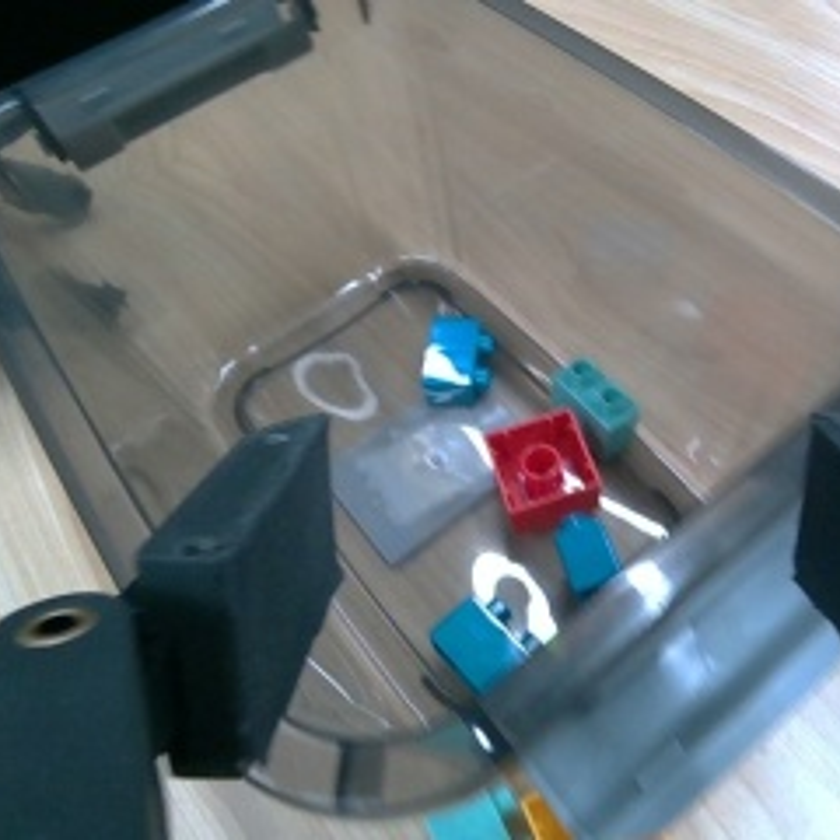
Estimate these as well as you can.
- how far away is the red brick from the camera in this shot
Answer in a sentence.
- That's 264 millimeters.
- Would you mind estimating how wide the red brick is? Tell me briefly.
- 34 millimeters, roughly.
